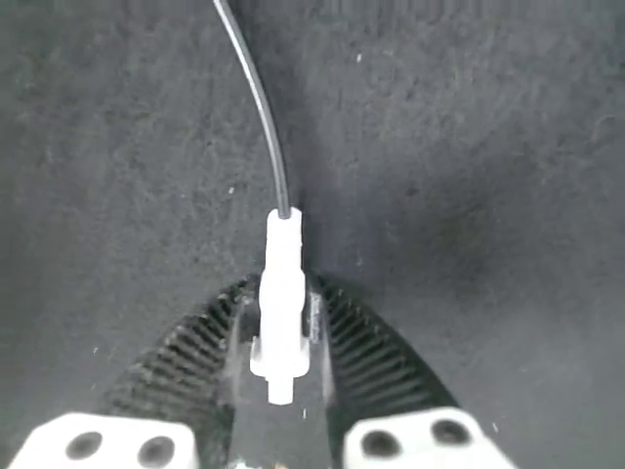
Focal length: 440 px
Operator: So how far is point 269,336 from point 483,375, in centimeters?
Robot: approximately 7 centimeters
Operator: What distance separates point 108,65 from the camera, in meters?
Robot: approximately 0.09 meters
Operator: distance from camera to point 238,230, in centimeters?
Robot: approximately 11 centimeters
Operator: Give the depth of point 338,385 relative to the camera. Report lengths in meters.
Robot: approximately 0.09 meters
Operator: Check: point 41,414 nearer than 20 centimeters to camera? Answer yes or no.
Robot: yes
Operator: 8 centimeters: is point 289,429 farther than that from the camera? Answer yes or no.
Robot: yes
